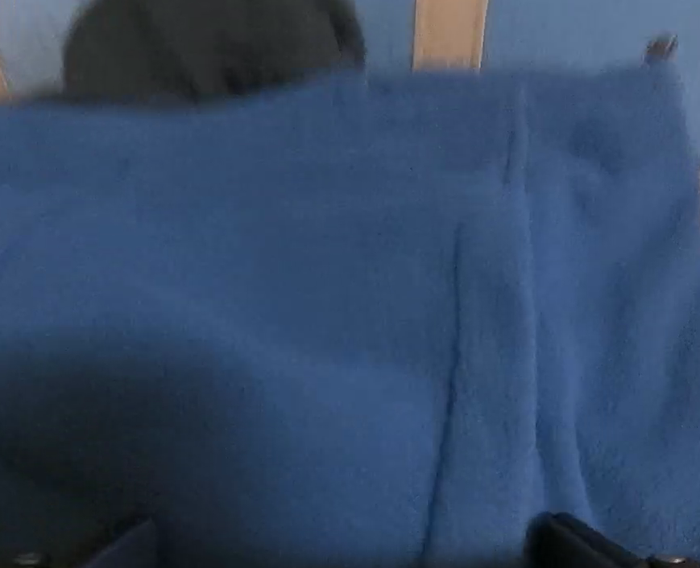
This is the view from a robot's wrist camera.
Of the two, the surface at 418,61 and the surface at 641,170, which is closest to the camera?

The surface at 641,170.

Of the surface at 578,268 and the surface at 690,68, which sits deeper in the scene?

The surface at 690,68.

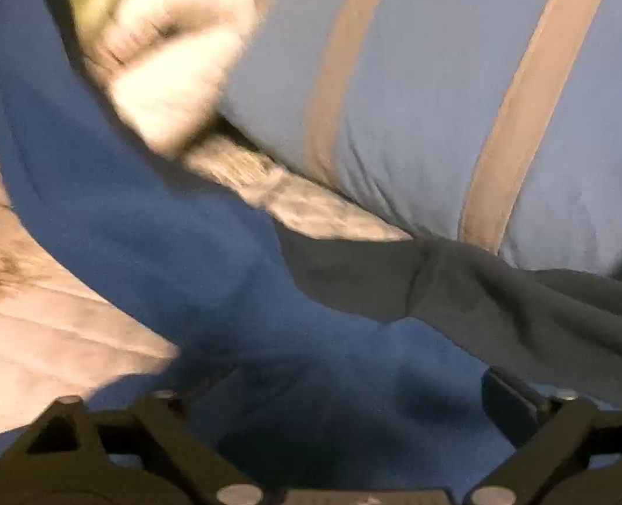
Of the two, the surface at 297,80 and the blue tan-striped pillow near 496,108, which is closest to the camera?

The blue tan-striped pillow near 496,108.

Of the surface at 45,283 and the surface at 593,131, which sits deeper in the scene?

The surface at 45,283.

